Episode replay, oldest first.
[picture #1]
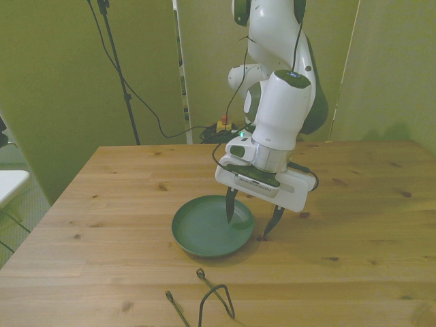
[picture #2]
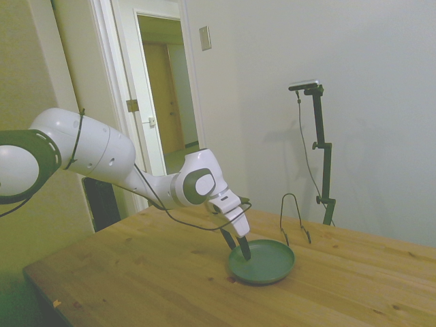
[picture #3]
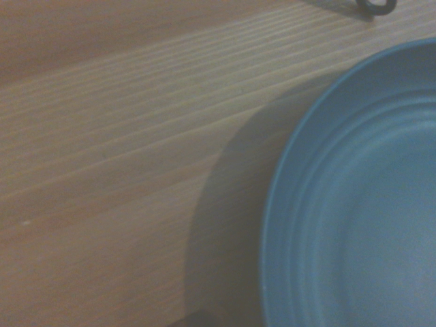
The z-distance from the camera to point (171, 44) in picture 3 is 17.9 centimeters.
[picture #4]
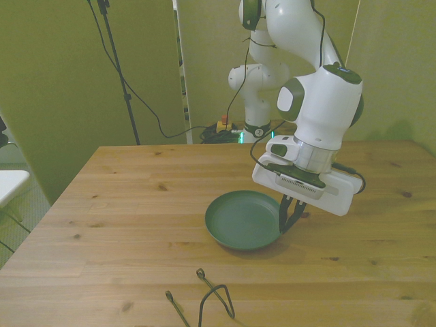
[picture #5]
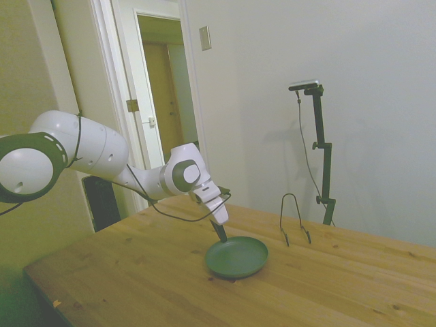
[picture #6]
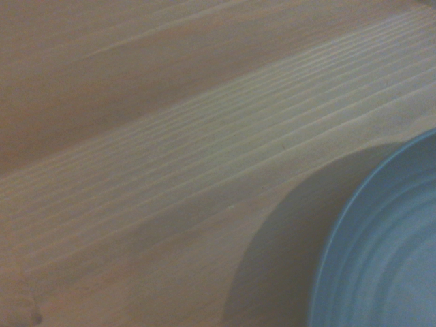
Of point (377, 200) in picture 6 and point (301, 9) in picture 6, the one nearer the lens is point (377, 200) in picture 6.
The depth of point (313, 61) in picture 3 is 18.9 centimeters.
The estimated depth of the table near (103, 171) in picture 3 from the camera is 16.0 centimeters.
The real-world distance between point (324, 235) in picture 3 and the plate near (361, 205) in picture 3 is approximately 2.2 centimeters.
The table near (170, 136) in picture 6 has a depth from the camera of 18.3 centimeters.
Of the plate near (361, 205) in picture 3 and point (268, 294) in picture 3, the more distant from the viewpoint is the plate near (361, 205) in picture 3.
